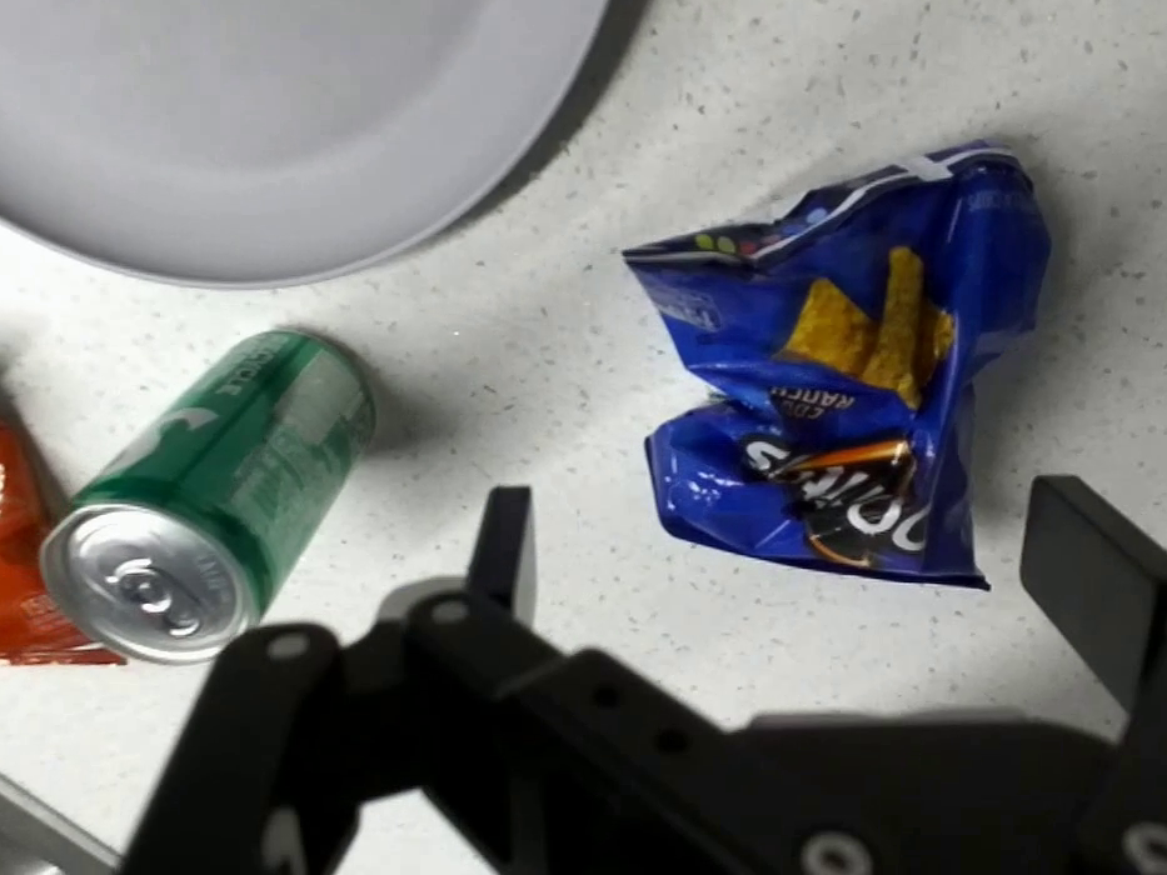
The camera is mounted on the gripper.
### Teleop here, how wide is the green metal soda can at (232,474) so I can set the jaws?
5.4 cm.

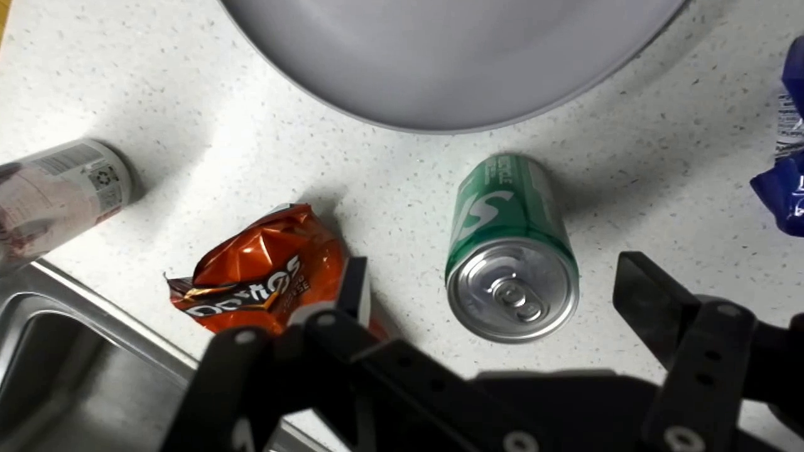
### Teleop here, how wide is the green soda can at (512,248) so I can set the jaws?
5.3 cm.

